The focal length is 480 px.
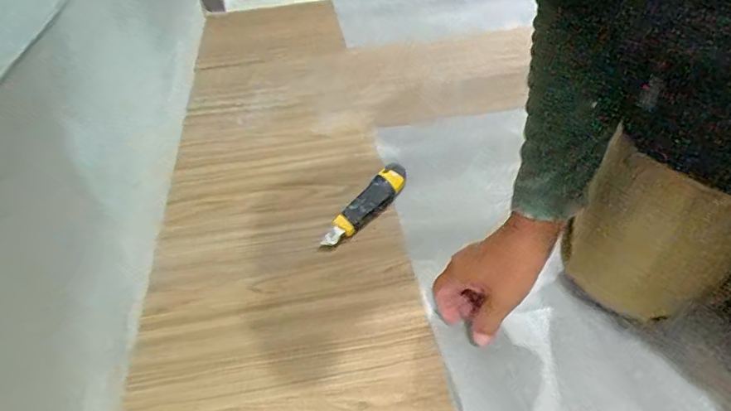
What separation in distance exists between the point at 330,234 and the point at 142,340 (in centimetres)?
24.0

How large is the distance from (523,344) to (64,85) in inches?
23.68

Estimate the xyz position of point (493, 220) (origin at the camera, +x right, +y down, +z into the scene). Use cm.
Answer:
(16.2, 1.9, 60.8)

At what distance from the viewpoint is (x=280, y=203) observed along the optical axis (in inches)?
26.44

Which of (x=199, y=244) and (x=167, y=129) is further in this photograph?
(x=167, y=129)

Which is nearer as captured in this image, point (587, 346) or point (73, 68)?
point (587, 346)

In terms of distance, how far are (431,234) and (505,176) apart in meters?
0.133

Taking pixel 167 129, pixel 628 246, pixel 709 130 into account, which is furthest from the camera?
pixel 167 129

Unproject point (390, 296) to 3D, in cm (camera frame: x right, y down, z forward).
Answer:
(2.9, 10.2, 54.0)

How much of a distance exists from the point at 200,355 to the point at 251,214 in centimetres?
21.5

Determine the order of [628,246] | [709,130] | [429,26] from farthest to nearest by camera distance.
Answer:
[429,26], [628,246], [709,130]

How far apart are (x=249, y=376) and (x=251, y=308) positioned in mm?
82

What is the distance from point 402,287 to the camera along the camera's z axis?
0.548 meters

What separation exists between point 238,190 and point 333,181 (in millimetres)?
141

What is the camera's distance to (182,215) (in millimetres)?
661

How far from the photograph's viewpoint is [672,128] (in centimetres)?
38.0

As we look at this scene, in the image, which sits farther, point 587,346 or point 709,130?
point 587,346

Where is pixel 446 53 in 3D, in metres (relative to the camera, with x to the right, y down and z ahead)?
(0.210, -0.395, 1.244)

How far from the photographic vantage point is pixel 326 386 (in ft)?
1.544

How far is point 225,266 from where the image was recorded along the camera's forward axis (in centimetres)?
59.4

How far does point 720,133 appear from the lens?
364mm

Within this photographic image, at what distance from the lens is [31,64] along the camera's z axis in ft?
1.591

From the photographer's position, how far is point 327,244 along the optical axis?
1.961ft
